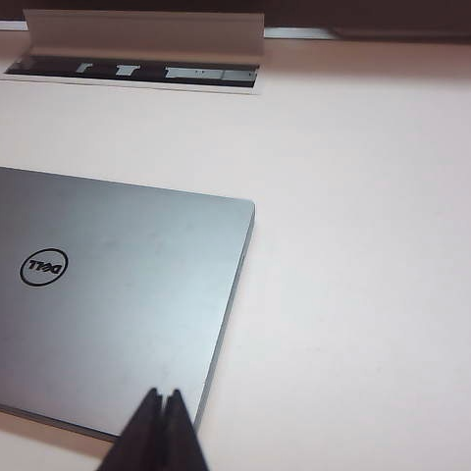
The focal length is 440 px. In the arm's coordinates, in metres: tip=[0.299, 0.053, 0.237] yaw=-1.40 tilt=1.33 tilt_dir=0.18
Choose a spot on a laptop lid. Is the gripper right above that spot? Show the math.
Laptop lid: pixel (85, 295)
Where the gripper would land: below the image
Error right in the image ≈ -0.104 m
Error up in the image ≈ 0.174 m
Image right, in the arm's axes = (cos(yaw), sin(yaw)) = (cos(-1.40), sin(-1.40)) = (0.170, -0.985)
Image up, in the arm's axes = (-sin(yaw), cos(yaw)) = (0.985, 0.170)
Move = error right × image right + error up × image up = -0.104 × (0.170, -0.985) + 0.174 × (0.985, 0.170) = (0.154, 0.132) m
Goal = tip + move = (0.299, 0.053) + (0.154, 0.132) = (0.453, 0.185) m
Distance to move = √(0.154² + 0.132²) = 0.203 m
Lined up (within 0.02 m)? 0.203 ≥ 0.02, so no
